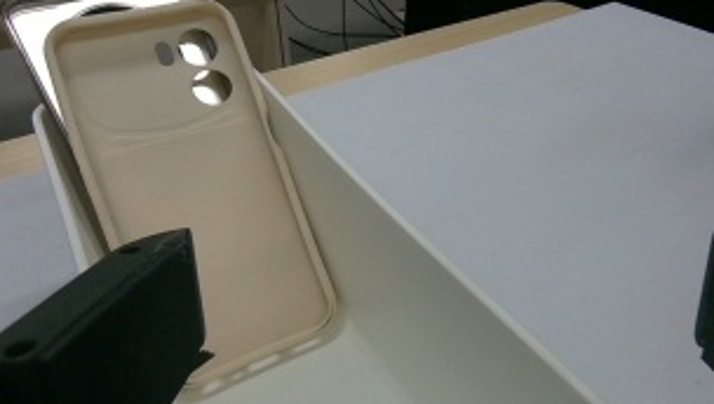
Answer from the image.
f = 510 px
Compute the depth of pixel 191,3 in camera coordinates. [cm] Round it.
25

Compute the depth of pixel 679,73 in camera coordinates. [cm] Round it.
47

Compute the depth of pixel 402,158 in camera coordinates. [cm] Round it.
37

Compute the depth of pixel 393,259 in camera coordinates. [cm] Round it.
18

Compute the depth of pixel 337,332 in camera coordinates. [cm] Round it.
25

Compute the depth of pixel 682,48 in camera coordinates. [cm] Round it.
52

